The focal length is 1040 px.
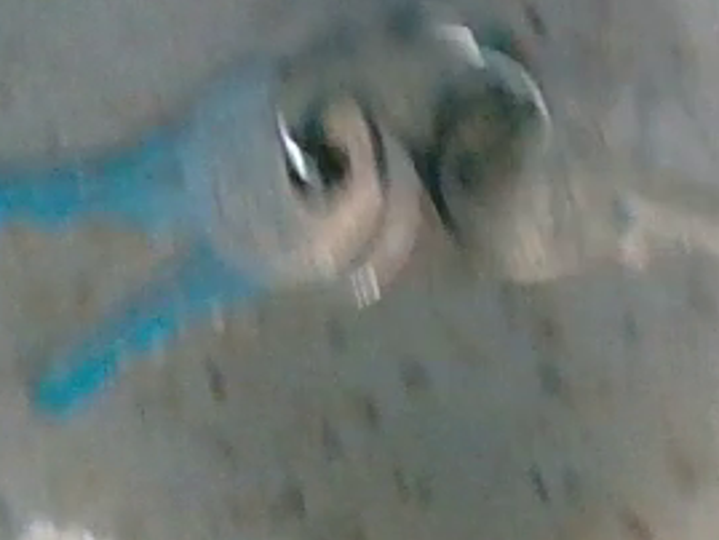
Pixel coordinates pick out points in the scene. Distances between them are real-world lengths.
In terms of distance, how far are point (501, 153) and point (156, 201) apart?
29mm

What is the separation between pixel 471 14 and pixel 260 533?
2.01 inches

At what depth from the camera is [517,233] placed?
90mm

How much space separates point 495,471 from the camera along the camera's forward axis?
0.316 feet

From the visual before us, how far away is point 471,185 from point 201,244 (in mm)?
23

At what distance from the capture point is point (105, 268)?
0.307ft

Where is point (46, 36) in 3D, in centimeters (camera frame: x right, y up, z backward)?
(-2.4, 1.9, -8.8)

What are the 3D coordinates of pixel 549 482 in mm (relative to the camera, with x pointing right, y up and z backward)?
(18, -20, -96)

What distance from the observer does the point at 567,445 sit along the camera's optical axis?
0.311ft

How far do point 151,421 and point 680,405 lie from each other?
0.048 m

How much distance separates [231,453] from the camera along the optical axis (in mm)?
98

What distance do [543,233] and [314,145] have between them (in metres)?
0.021

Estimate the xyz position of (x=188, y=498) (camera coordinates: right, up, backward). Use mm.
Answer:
(-15, -21, -99)

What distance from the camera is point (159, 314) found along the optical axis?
94mm

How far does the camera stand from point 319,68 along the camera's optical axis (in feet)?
0.286

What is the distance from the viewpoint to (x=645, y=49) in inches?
3.31

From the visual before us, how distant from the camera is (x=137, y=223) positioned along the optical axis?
92 millimetres

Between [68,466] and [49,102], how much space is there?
3.3 centimetres
